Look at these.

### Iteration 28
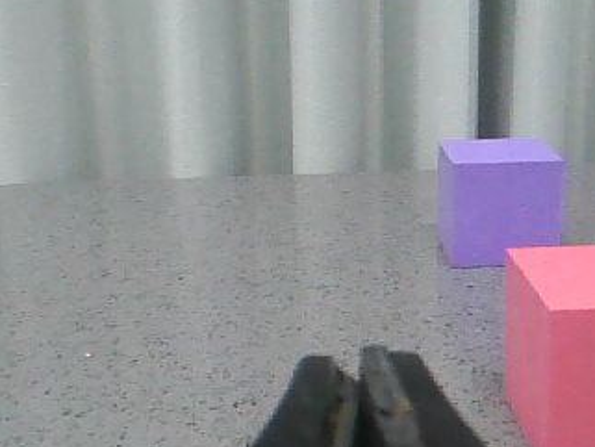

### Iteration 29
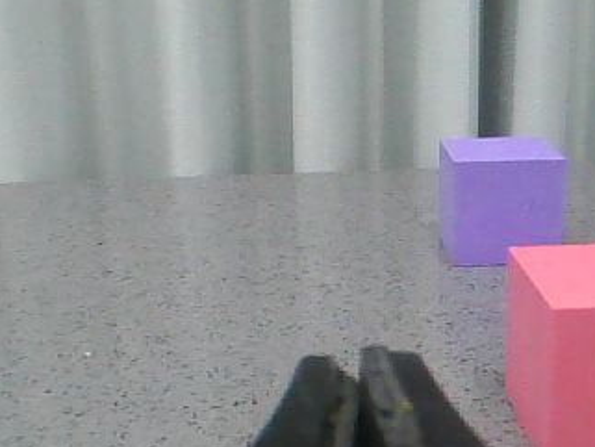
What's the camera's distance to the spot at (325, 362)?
4.4 inches

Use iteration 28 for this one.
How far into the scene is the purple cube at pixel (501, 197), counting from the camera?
19.3 inches

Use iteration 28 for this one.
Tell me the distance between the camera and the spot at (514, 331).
13.4 inches

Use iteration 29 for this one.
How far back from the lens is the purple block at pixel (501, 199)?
19.3 inches

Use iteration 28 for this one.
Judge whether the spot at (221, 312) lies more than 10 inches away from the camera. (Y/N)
Y

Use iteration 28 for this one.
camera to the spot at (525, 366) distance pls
12.8 inches

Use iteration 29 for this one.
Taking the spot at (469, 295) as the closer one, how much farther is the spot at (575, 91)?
10.6 inches

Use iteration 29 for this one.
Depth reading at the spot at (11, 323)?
17.8 inches

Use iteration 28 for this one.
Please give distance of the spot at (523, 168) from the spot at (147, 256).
8.8 inches

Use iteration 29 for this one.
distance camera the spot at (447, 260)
20.2 inches

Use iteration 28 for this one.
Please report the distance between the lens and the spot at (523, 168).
19.1 inches

